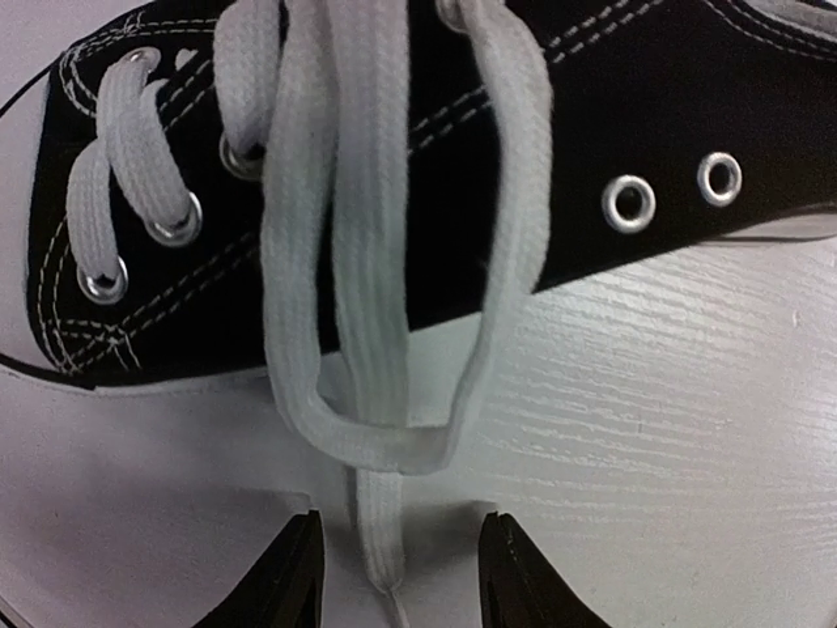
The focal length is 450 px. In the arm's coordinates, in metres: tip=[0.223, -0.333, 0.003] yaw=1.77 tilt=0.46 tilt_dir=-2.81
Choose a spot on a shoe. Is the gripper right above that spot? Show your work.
Shoe: pixel (375, 130)
Going straight down, the gripper lands at: (409, 524)
Error right in the picture: about -0.002 m
Error up in the picture: about 0.073 m
Picture right, in the arm's axes = (cos(yaw), sin(yaw)) = (cos(1.77), sin(1.77)) = (-0.198, 0.980)
Picture up, in the arm's axes = (-sin(yaw), cos(yaw)) = (-0.980, -0.198)
Move = error right * picture right + error up * picture up = -0.002 * (-0.198, 0.980) + 0.073 * (-0.980, -0.198) = (-0.071, -0.016) m
Goal = tip + move = (0.223, -0.333) + (-0.071, -0.016) = (0.152, -0.349) m
Distance to move = sqrt((-0.071)^2 + (-0.016)^2) = 0.073 m
Lined up (within 0.02 m)? 0.073 >= 0.02, so no
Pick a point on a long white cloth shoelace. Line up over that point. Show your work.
Long white cloth shoelace: pixel (323, 101)
Going straight down, the gripper lands at: (409, 524)
Error right in the picture: about -0.007 m
Error up in the picture: about 0.076 m
Picture right, in the arm's axes = (cos(yaw), sin(yaw)) = (cos(1.77), sin(1.77)) = (-0.198, 0.980)
Picture up, in the arm's axes = (-sin(yaw), cos(yaw)) = (-0.980, -0.198)
Move = error right * picture right + error up * picture up = -0.007 * (-0.198, 0.980) + 0.076 * (-0.980, -0.198) = (-0.073, -0.022) m
Goal = tip + move = (0.223, -0.333) + (-0.073, -0.022) = (0.150, -0.355) m
Distance to move = sqrt((-0.073)^2 + (-0.022)^2) = 0.076 m
Lined up before the move (within 0.02 m)? 0.076 >= 0.02, so no
